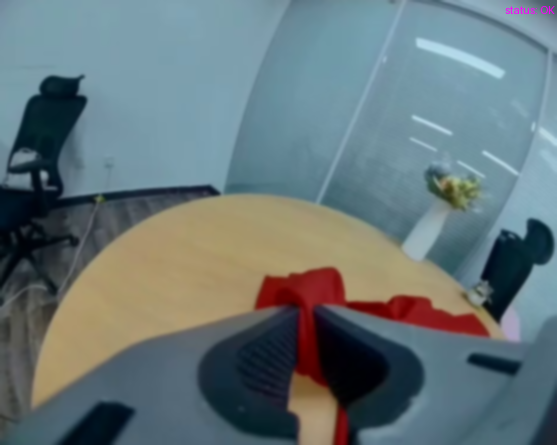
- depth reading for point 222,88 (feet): 4
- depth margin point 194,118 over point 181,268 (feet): 4
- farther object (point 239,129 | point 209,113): point 239,129
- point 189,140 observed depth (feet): 5
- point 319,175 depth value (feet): 4
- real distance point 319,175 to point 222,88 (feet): 4
